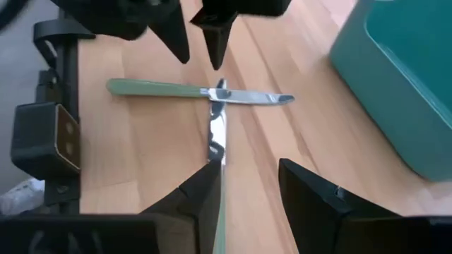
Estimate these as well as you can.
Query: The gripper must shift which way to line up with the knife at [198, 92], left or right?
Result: Going by the photo, left.
